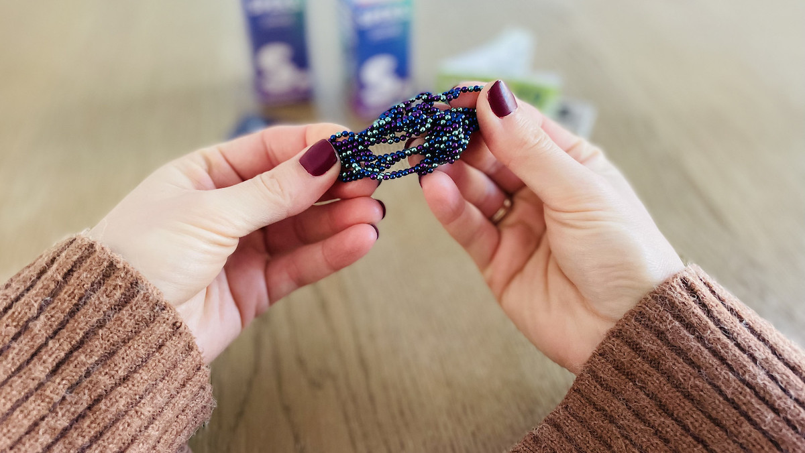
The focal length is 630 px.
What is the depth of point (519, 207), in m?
0.346
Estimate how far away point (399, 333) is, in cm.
34.4
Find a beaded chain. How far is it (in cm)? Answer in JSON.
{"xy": [405, 129], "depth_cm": 28.8}
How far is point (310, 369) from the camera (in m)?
0.328
